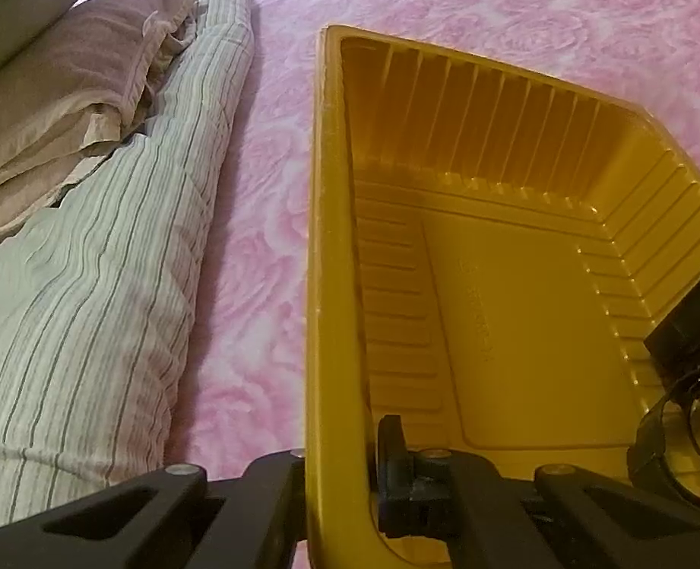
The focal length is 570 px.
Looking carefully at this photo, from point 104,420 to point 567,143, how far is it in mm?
301

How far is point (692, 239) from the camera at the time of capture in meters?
0.24

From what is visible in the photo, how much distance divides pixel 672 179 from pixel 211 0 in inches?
33.45

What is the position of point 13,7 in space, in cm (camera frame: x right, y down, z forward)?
(-34.1, -27.6, 44.7)

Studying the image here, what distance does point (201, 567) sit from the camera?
2.46 inches

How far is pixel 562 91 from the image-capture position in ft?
0.94

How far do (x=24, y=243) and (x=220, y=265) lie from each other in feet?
0.67

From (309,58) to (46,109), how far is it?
36.3 centimetres

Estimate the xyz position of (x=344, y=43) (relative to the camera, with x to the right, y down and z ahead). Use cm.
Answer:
(-0.3, -11.6, 25.6)

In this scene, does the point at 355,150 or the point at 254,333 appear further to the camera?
the point at 254,333

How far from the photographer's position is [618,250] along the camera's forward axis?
11.32 inches

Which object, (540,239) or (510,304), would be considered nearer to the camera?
(510,304)

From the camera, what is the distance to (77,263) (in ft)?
1.25

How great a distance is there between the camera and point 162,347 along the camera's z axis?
1.159 ft

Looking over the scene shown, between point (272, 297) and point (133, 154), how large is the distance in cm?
20.8

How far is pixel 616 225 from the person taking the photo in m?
0.29

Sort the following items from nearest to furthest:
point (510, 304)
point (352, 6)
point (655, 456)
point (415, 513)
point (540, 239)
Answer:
point (415, 513), point (655, 456), point (510, 304), point (540, 239), point (352, 6)

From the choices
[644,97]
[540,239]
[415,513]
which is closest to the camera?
[415,513]

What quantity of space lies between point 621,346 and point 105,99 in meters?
0.49

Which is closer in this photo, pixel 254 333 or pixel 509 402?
pixel 509 402

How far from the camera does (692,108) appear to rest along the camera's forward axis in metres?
0.33

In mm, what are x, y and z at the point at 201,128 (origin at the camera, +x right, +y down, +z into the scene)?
(-147, -153, 531)

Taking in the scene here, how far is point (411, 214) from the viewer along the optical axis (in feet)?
0.89
